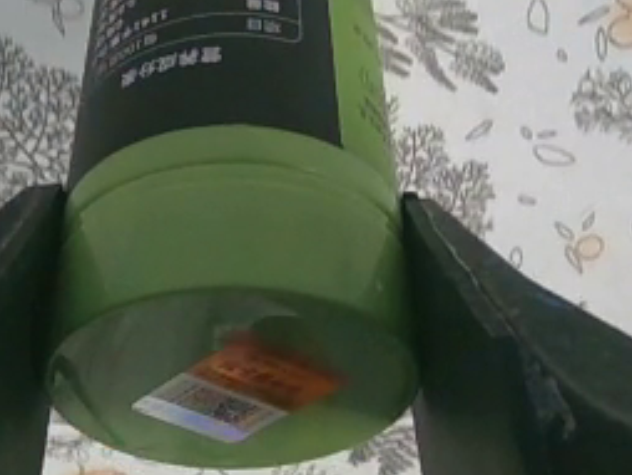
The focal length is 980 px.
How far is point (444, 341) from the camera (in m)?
0.115
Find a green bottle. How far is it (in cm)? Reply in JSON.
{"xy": [232, 309], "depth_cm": 11.3}
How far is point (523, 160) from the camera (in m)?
0.243
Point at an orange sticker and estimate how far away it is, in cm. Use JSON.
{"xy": [272, 376], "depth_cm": 12.3}
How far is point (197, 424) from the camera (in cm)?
13.1
